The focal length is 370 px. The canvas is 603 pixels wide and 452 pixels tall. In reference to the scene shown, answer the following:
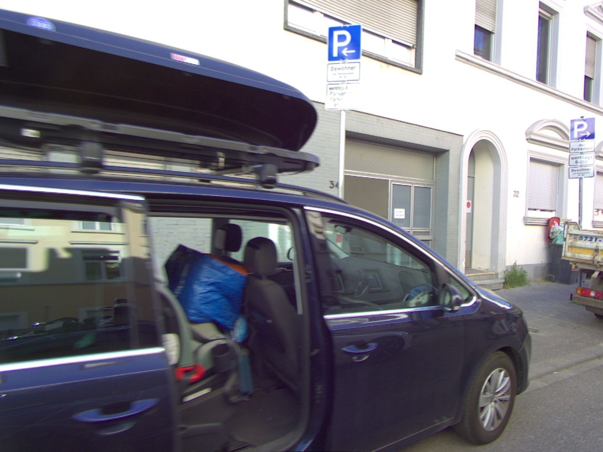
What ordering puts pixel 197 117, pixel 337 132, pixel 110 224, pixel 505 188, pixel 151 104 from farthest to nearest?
pixel 505 188
pixel 337 132
pixel 197 117
pixel 151 104
pixel 110 224

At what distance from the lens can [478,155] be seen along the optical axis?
926cm

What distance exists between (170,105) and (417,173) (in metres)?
7.27

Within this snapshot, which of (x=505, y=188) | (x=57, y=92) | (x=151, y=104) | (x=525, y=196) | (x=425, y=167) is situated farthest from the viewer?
(x=525, y=196)

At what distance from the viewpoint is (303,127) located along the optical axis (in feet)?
8.54

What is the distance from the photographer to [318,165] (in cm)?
630

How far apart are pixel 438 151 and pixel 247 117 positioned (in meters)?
6.40

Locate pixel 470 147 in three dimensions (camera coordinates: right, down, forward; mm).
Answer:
(4323, -1920, 9335)

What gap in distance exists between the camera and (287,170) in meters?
2.14

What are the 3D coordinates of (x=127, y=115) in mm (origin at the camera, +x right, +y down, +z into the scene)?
(-1099, -673, 2407)

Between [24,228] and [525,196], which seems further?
[525,196]

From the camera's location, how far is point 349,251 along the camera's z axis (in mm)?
3747

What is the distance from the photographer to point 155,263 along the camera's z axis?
7.42 ft

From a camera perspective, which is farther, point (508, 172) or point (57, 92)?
point (508, 172)

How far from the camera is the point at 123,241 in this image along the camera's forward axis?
133 cm

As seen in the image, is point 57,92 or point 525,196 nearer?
point 57,92

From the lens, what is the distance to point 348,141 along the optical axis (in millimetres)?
7183

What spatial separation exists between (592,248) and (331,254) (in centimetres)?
406

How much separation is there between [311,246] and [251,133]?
48.5 inches

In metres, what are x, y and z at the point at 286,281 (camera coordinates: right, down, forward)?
(-0.14, 0.51, 3.52)

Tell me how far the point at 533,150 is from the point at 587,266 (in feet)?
17.9

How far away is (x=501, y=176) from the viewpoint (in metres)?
8.83

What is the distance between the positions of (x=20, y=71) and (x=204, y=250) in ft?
5.21
